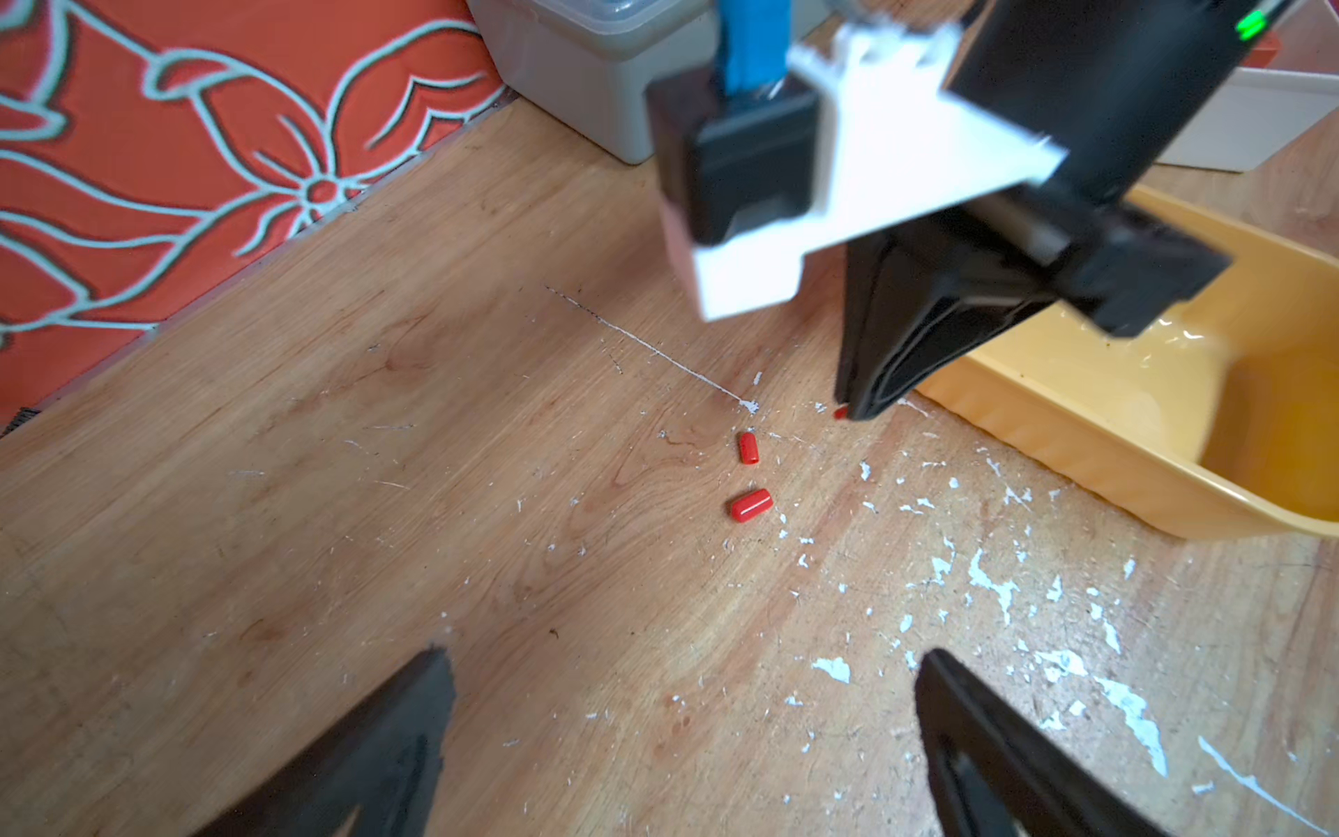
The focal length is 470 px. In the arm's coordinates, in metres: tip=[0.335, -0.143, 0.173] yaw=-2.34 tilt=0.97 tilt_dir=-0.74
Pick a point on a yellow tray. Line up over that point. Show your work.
Yellow tray: pixel (1188, 420)
Going straight down, the gripper lands at: (693, 676)
Gap right in the picture: about 0.298 m
Gap up in the picture: about 0.125 m
Picture right, in the arm's axes = (cos(yaw), sin(yaw)) = (cos(-2.34), sin(-2.34)) = (-0.696, -0.718)
Picture up, in the arm's axes = (-sin(yaw), cos(yaw)) = (0.718, -0.696)
Move = gap right * picture right + gap up * picture up = 0.298 * (-0.696, -0.718) + 0.125 * (0.718, -0.696) = (-0.118, -0.301) m
Target = tip + move = (0.335, -0.143) + (-0.118, -0.301) = (0.217, -0.444) m
Distance to move = sqrt((-0.118)^2 + (-0.301)^2) = 0.323 m
Already lined up (within 0.02 m)? 0.323 >= 0.02, so no
